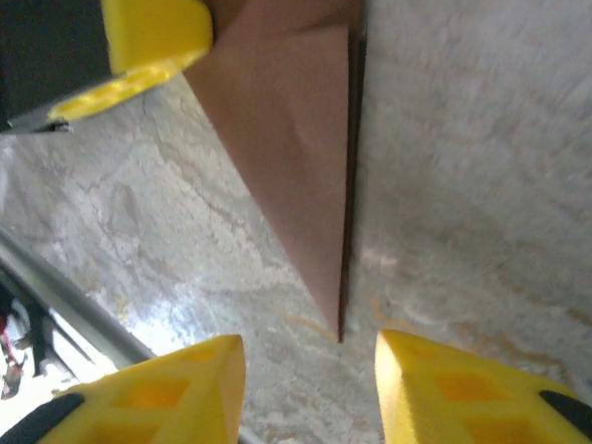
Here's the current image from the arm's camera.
Q: Within 0.05 meters, is the end effector aimed at the paper near (295, 133)?
A: yes
Q: In the approach direction, what's the distance between the fingertips and the paper near (295, 133)? I need it in m. Round it.
A: roughly 0.05 meters
